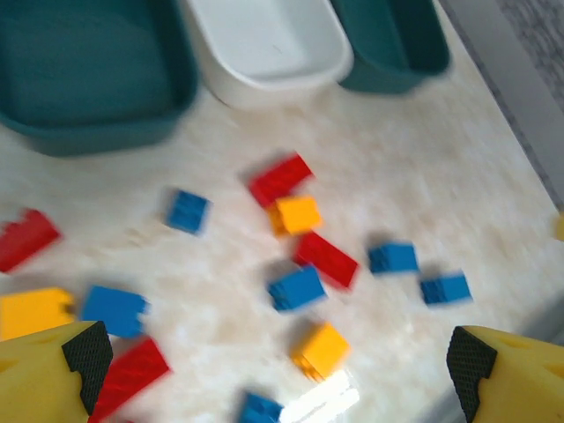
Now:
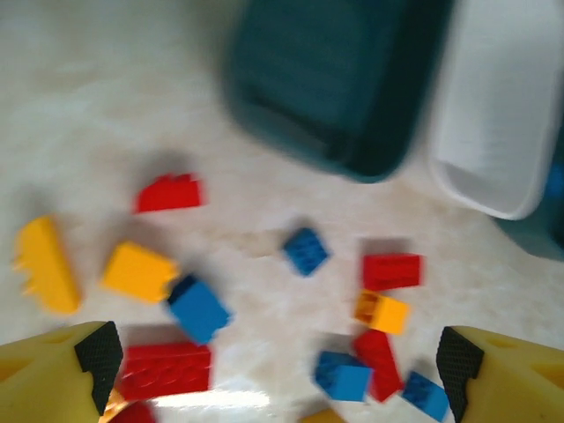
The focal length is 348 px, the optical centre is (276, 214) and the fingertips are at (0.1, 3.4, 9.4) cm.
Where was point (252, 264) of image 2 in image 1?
[150, 253]
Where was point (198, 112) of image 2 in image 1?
[13, 170]
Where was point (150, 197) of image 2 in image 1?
[8, 252]
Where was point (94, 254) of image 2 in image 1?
out of view
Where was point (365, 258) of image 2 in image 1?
[250, 186]
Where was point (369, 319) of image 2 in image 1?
[286, 228]
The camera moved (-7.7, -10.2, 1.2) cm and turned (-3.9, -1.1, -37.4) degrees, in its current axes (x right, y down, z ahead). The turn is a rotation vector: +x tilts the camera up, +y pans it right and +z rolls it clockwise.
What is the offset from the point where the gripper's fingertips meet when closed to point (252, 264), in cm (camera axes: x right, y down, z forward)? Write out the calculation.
In image 1: (150, 253)
Lens distortion: small
Without the rotation = (150, 253) rotated by (3.9, 1.1, 37.4) degrees = (166, 149)
Shift in y = 149 - 264 = -115 px
Pixels from centre = 149 - 214 = -65 px
Depth = (focal length * move down - pixels from centre * move ahead) / shift = (348 * (-10.2) - (-65) * 1.2) / (-115) = (-3549.6 - (-78)) / (-115) = -3471.6 / (-115) = 30.2 cm
Right of the camera = (x - centre x) * depth / focal length = (252 - 276) * 30.2 / 348 = -2.1 cm
Down from the camera = (y - centre y) * depth / focal length = (264 - 214) * 30.2 / 348 = 4.3 cm
From the fingertips = (right, down, depth) - fingertips = (-2.1, 4.3, 30.2) - (0.1, 3.4, 9.4) = (-2.2, 0.9, 20.8) cm
Between the fingers? no
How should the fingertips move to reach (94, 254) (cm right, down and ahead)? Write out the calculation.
In image 1: out of view, so can't triangulate
Depth by eye ≈ 24.6 cm
Right of the camera = (x - centre x) * depth / focal length = (94 - 276) * 24.6 / 348 = -12.9 cm
Down from the camera = (y - centre y) * depth / focal length = (254 - 214) * 24.6 / 348 = 2.8 cm
From the fingertips = (right, down, depth) - fingertips = (-12.9, 2.8, 24.6) - (0.1, 3.4, 9.4) = (-13.0, -0.6, 15.2) cm
Between the fingers? no
